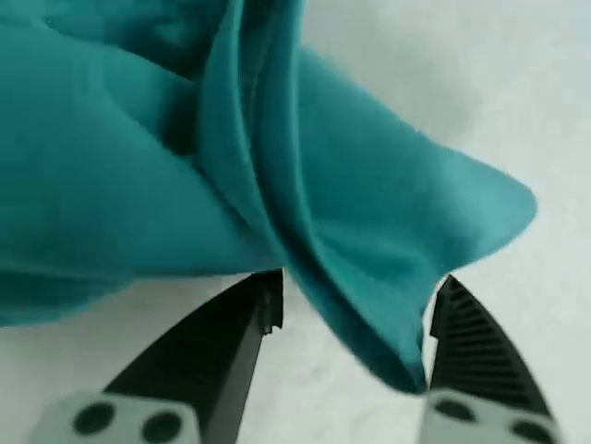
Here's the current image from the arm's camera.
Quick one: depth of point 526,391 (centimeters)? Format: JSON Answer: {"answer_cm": 8.0}
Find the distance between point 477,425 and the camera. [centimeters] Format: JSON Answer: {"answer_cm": 7.2}
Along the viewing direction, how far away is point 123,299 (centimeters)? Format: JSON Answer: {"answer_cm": 14.0}
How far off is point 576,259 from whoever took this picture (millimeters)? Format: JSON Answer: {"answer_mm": 141}
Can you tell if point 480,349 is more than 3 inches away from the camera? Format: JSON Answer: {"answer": true}
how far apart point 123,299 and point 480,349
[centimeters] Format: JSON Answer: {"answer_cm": 11.1}
